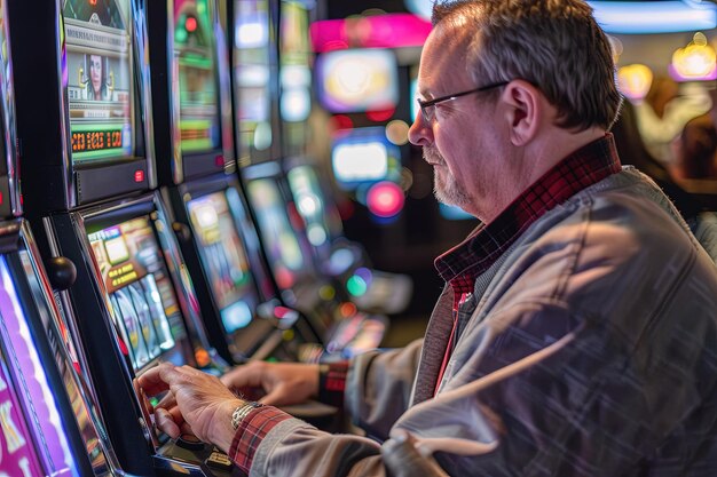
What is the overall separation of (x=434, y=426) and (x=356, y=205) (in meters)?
5.36

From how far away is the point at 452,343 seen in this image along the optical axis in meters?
1.80

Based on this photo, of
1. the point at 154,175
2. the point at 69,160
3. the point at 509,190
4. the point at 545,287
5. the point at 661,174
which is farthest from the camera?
the point at 661,174

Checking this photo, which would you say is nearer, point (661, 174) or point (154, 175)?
point (154, 175)

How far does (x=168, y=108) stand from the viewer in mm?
2939

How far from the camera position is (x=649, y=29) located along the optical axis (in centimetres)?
848

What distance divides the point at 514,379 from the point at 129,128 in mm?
1542

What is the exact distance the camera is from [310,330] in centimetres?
368

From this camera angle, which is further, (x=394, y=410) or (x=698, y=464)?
(x=394, y=410)

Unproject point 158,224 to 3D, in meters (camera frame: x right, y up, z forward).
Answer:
(-0.58, 0.04, 2.79)

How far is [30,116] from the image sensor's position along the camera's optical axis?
2152 millimetres

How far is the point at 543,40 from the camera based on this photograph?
1649 mm

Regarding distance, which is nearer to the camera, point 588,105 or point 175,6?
point 588,105

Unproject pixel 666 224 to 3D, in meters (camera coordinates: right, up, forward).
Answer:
(0.51, 0.02, 1.58)

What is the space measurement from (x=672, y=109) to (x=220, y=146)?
5140 mm

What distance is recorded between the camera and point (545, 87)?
1663 millimetres

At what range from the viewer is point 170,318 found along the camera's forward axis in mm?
2693

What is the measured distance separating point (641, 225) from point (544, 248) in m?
0.16

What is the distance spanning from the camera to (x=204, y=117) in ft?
10.9

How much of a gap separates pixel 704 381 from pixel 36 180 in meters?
1.49

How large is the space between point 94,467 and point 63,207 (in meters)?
0.63

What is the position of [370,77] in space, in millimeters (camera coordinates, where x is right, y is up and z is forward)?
(86, 1151, 6793)

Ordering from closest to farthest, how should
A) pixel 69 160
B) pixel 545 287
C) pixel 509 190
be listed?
1. pixel 545 287
2. pixel 509 190
3. pixel 69 160
